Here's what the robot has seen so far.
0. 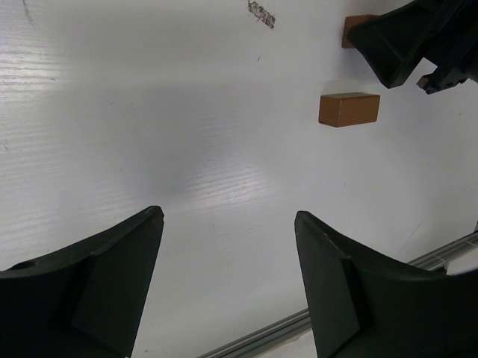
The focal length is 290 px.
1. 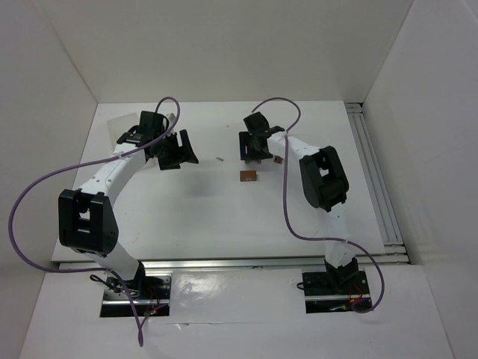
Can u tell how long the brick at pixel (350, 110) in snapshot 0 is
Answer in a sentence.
I'd say 0.066 metres.
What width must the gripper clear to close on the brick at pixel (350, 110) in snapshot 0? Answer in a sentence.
It measures about 0.033 metres.
